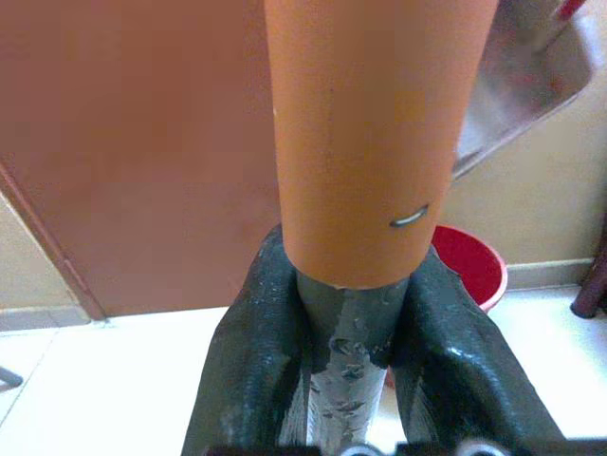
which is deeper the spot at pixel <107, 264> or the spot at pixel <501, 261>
spot at pixel <107, 264>
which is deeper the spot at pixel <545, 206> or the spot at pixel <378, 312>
spot at pixel <545, 206>
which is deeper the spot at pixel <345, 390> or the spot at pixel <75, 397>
spot at pixel <75, 397>
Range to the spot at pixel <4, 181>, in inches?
30.5
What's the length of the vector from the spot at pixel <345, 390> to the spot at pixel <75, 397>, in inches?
39.4
